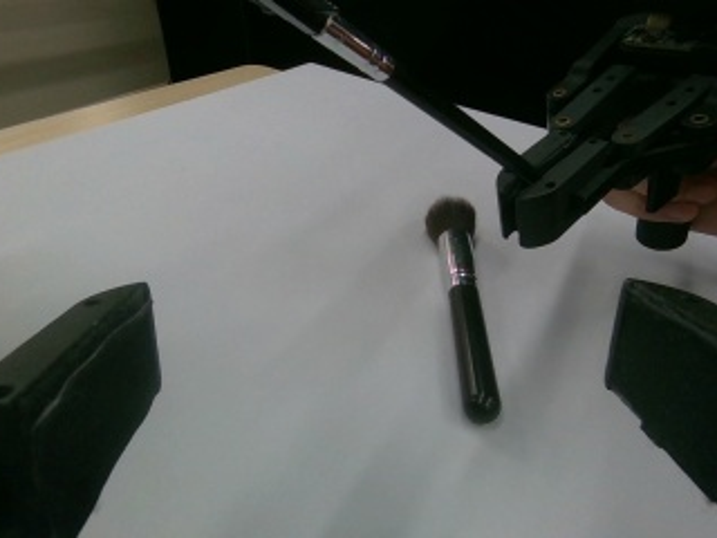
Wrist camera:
The thicker makeup brush at (462, 308) is how far from the camera in centimetres? Digits only. -> 25.5
how far apart the spot at pixel (415, 216) and the thicker makeup brush at (462, 308)
(Unit: centimetres) Digits only. -> 11.2
20 centimetres: is the spot at pixel (565, 245) farther than that from the camera? -> Yes.
Tell me the distance from the viewpoint to the spot at pixel (274, 449). (Unit: centimetres) Digits only. -> 19.5
How far is the spot at pixel (415, 216) from me, looking through this camera in centimetres? Digits only. -> 35.0
